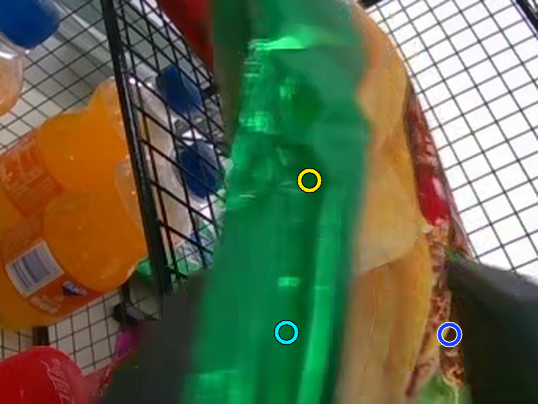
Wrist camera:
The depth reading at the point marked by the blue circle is 0.085 m.
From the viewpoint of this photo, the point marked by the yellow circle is 0.068 m away.
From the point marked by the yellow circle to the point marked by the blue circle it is 0.034 m.
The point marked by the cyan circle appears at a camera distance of 0.062 m.
